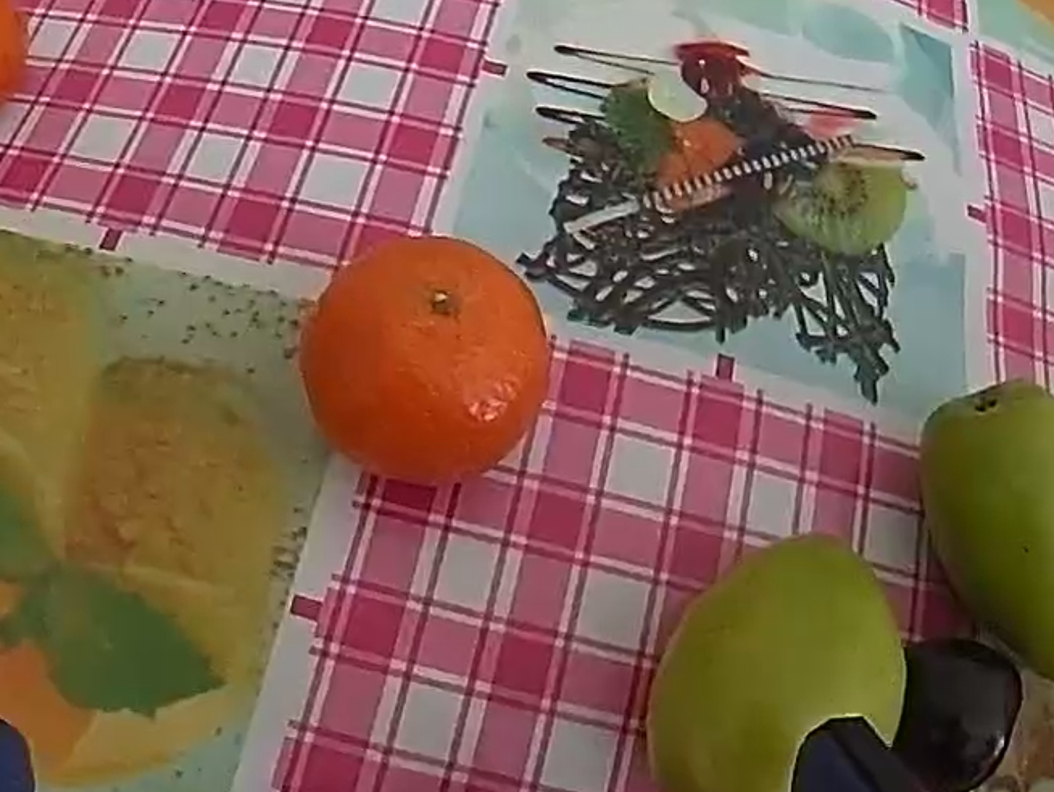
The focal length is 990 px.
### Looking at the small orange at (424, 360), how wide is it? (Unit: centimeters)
Close to 3.9 cm.

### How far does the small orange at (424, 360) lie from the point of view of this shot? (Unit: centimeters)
14.7 cm or so.

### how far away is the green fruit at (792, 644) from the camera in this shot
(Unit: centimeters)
Estimated at 13.2 cm.

